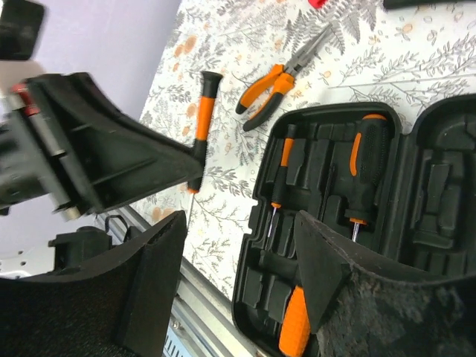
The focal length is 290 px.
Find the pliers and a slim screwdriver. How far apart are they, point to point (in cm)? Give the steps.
Pliers: at (281, 76), depth: about 36.5 cm
Slim screwdriver: at (280, 181), depth: about 32.3 cm
Gap in the image plane: about 13.3 cm
Depth gap = 36.5 - 32.3 = 4.2 cm
Total distance = sqrt(gap in the image plane^2 + depth gap^2) = sqrt(13.3^2 + 4.2^2) = 13.9 cm
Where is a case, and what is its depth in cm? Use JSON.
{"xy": [422, 228], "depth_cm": 22.3}
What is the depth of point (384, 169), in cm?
24.5
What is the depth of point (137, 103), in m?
0.72
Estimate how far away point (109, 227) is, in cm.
65.6
